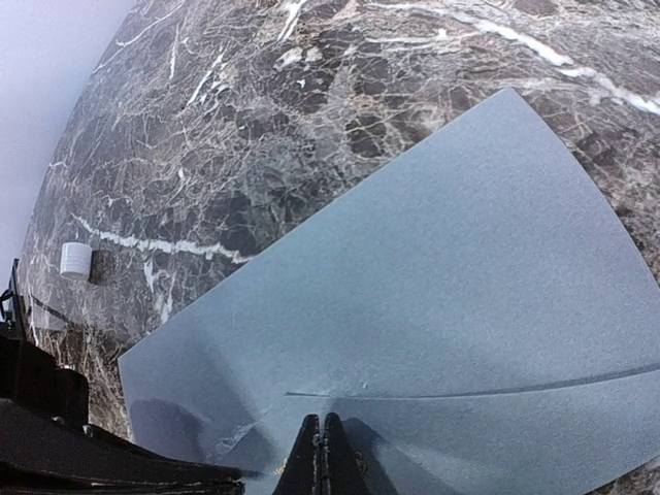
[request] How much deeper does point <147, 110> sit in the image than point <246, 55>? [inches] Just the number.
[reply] 2.3
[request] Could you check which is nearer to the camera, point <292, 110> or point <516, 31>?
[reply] point <516, 31>
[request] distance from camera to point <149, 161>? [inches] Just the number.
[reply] 8.1
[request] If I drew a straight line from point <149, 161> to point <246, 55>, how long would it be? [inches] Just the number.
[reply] 3.6
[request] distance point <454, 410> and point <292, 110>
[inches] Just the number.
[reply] 4.9
